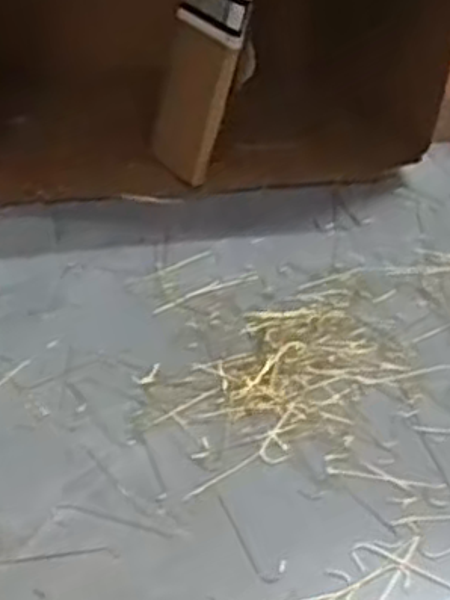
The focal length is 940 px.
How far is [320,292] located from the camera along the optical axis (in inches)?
24.60

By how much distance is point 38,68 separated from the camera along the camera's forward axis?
2.549 ft

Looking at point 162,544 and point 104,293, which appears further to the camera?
point 104,293

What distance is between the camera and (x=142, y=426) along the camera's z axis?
19.93 inches

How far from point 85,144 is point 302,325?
27.1cm

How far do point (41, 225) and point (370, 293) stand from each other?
0.746 ft

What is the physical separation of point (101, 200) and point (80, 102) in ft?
0.450

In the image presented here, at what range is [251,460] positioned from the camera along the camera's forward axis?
0.496m

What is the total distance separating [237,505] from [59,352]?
14.8 cm

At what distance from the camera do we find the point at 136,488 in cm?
47.4

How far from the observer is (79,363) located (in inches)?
21.34

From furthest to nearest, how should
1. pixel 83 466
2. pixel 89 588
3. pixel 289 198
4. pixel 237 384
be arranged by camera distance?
pixel 289 198 → pixel 237 384 → pixel 83 466 → pixel 89 588

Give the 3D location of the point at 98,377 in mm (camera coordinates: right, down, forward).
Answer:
(-72, 44, 534)

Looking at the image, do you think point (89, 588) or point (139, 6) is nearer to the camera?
point (89, 588)

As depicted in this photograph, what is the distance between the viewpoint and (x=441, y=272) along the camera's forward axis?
0.659 m

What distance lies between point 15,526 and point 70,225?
0.264 meters

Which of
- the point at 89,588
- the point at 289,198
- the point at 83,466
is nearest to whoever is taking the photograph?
the point at 89,588

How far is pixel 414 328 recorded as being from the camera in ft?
1.978

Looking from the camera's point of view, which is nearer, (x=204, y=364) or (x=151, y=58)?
(x=204, y=364)

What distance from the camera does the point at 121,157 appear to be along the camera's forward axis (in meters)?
0.741

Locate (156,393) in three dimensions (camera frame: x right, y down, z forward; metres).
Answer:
(-0.039, 0.053, 0.527)

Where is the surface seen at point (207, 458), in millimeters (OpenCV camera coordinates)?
(-9, 84, 494)

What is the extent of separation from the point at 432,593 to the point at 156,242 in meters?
0.309
